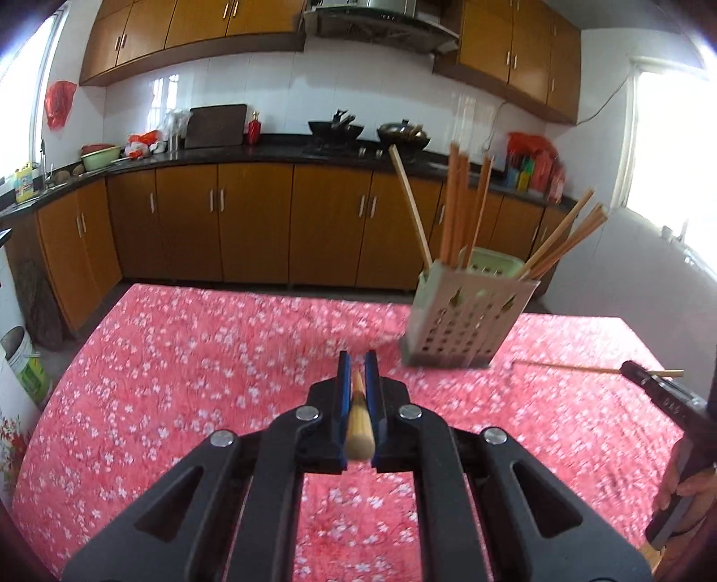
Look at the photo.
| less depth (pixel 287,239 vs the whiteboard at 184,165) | No whiteboard in this image |
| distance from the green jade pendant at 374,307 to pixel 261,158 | No green jade pendant in view |
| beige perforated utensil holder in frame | Yes |
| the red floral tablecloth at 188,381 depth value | 250 mm |
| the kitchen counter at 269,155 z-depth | 1113 mm |
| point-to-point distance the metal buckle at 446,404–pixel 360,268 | Not in frame |
